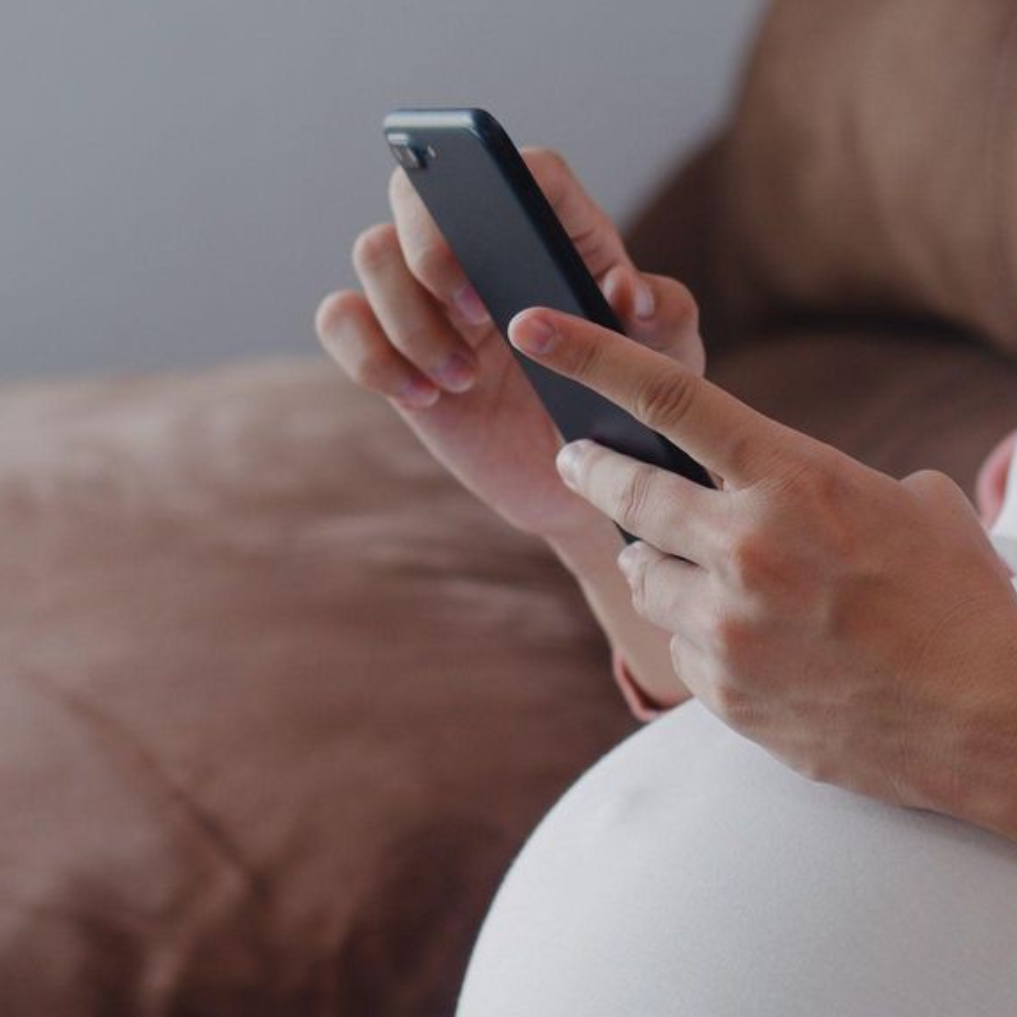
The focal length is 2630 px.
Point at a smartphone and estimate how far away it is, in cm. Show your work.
Position in the image: (520, 262)
Edge pixels: (421, 110), (701, 483)
Apparent size = sqrt((701 - 421)^2 + (483 - 110)^2) = 466 px
Actual size: about 14.5 cm
Distance from the camera = focal length * actual size / apparent size = 2630 * 14.5 / 466 = 81.8 cm
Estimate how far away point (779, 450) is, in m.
0.759
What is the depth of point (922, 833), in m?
0.767
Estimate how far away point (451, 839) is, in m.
1.017
